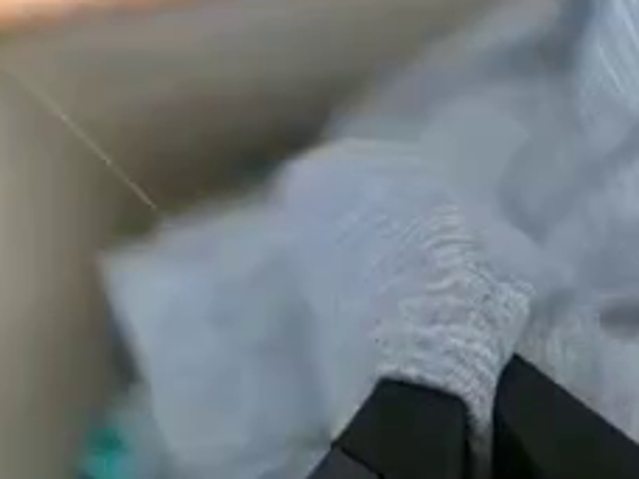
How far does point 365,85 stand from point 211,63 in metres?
0.055

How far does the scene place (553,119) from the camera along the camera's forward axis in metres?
0.218

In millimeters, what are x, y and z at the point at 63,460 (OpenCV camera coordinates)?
(-83, 72, 301)

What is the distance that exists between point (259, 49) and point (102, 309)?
0.369ft

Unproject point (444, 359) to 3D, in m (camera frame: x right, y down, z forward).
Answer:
(0.013, 0.013, 0.095)

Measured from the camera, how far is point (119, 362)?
343 mm

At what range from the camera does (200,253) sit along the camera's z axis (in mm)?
243

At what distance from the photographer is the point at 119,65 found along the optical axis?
30.8 cm

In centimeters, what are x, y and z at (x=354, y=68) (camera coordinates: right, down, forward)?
(1.3, -6.0, 31.5)

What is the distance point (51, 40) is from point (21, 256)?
7.0 centimetres

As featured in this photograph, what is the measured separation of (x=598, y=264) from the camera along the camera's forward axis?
191 mm

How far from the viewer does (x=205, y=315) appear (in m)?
0.237

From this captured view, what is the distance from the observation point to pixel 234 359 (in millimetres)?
231

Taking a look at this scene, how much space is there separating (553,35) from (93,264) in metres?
0.188

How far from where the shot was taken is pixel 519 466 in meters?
0.078

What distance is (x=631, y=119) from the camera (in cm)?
20.8

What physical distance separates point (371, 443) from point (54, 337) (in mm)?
251
